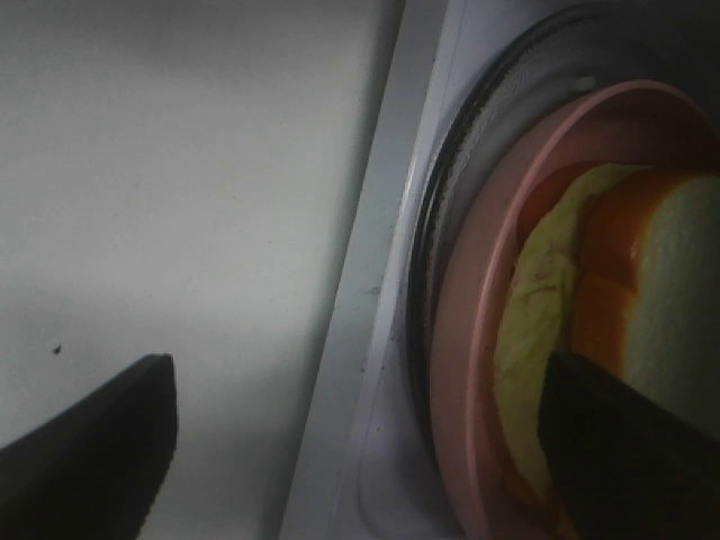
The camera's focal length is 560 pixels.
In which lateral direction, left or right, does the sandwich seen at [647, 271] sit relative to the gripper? Right
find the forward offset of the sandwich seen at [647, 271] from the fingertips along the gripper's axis About 0.076 m
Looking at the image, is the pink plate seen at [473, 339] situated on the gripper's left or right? Right
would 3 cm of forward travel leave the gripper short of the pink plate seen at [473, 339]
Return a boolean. True
